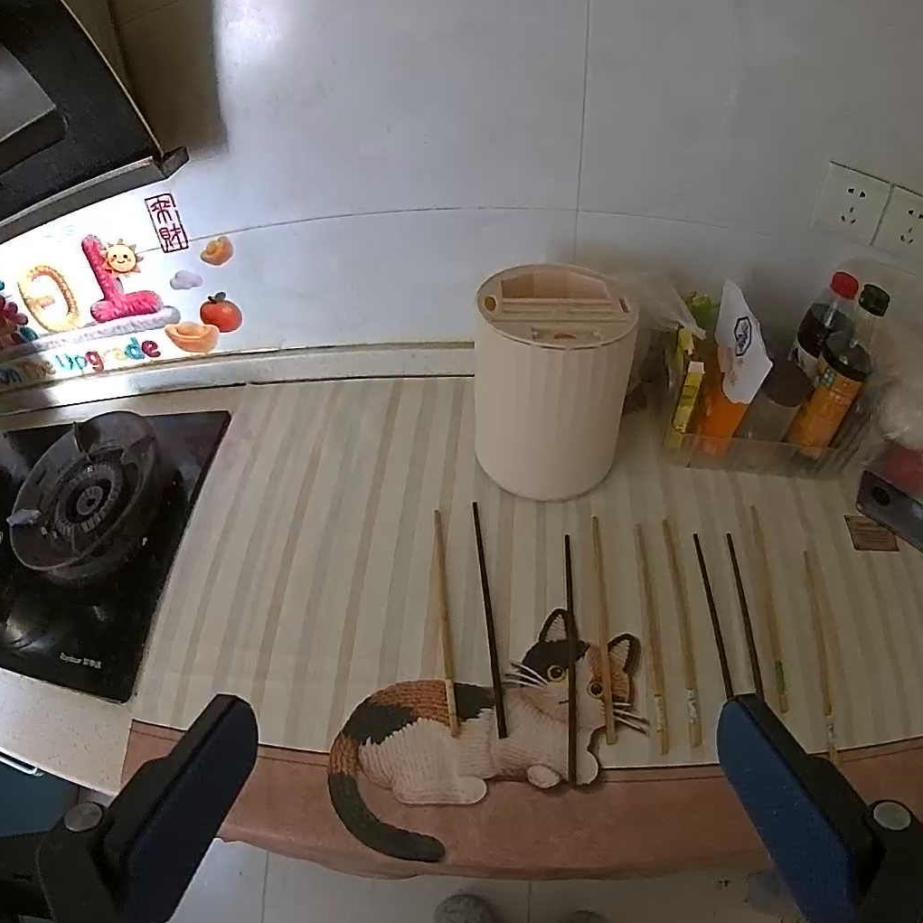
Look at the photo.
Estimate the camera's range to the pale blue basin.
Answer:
This image doesn't seem to have a pale blue basin in it.
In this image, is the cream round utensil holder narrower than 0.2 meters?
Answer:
Yep
